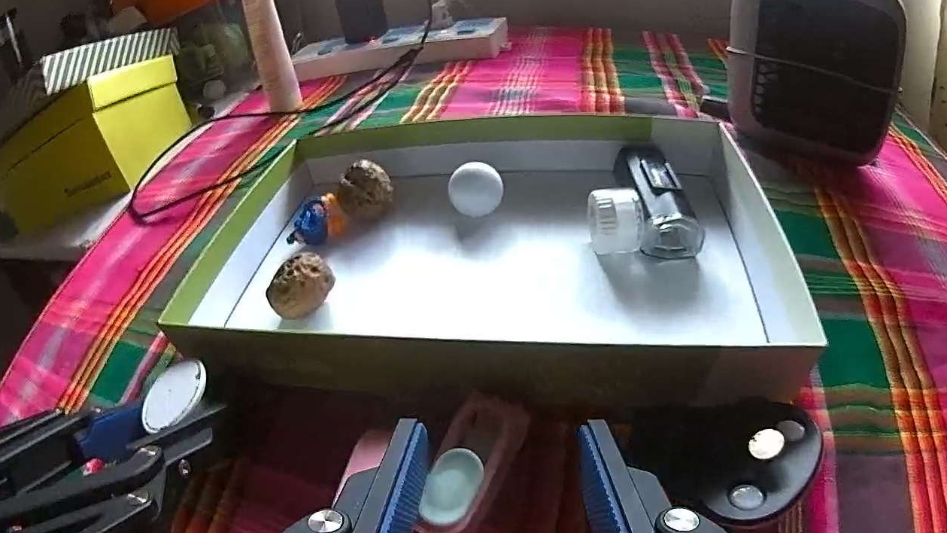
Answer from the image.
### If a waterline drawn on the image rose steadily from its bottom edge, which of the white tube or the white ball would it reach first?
the white ball

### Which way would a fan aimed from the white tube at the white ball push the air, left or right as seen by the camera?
right

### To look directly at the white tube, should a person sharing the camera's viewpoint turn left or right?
left

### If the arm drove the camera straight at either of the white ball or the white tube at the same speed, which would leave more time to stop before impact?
the white tube

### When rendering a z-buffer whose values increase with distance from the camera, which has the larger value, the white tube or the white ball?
the white tube

